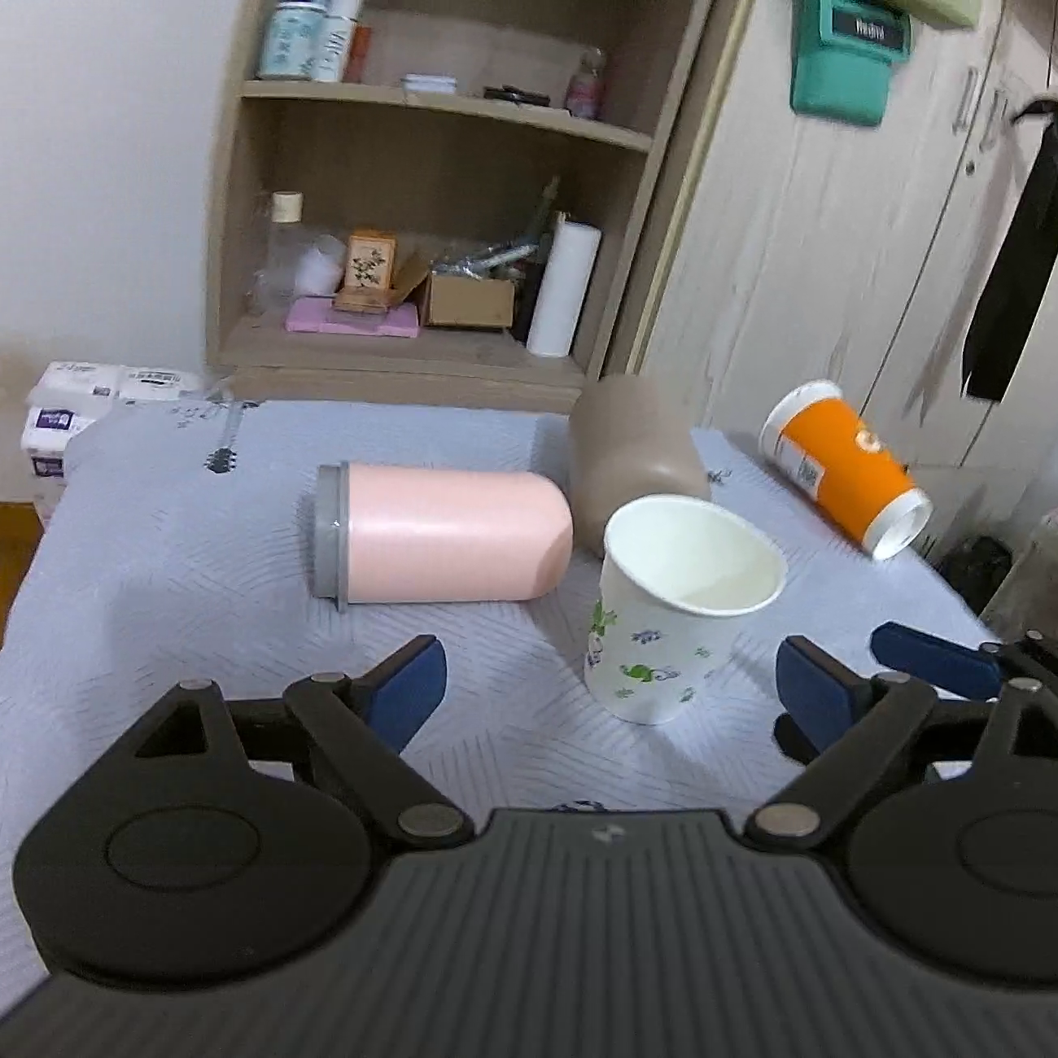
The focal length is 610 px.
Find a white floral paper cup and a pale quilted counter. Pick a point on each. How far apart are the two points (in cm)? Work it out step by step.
White floral paper cup: at (682, 608), depth ≈ 20.2 cm
Pale quilted counter: at (191, 571), depth ≈ 23.7 cm
Difference across the image ≈ 22.1 cm
Depth difference = 23.7 − 20.2 = 3.5 cm
Distance = √(difference across the image² + depth difference²) = √(22.1² + 3.5²) = 22.4 cm
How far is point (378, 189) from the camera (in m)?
0.761
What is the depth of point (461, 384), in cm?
68.8
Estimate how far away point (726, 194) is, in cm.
60.0
